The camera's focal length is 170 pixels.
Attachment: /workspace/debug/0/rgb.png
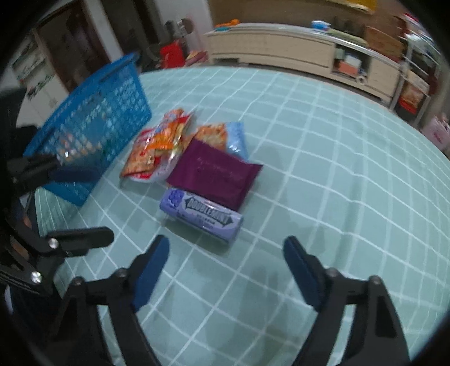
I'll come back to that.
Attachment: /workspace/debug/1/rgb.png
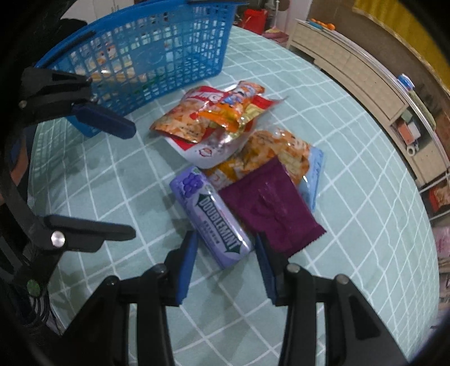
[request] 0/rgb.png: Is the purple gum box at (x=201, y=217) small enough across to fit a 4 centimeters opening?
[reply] yep
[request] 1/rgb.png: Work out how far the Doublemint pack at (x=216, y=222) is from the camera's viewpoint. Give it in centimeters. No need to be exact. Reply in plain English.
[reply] 11 centimeters.
